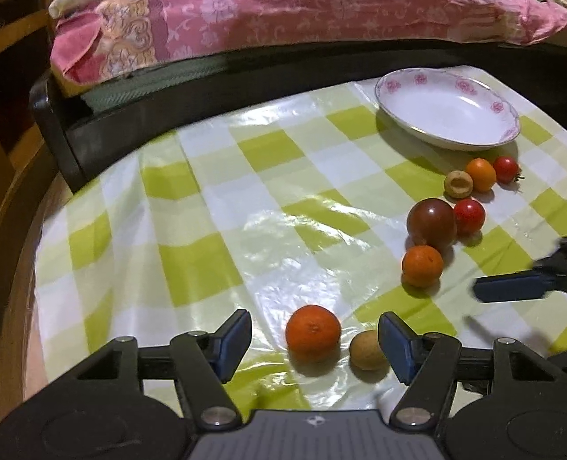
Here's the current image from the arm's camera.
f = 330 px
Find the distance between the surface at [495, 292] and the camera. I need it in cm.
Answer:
18.0
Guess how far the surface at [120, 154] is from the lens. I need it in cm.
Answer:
37.7
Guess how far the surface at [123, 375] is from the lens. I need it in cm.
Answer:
7.1
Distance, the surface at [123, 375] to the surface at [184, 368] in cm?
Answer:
1.7
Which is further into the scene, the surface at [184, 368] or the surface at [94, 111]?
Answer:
surface at [94, 111]
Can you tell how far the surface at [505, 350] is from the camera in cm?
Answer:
7.5
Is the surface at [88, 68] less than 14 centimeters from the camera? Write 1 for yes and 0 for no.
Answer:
0
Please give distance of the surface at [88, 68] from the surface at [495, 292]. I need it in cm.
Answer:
45.2
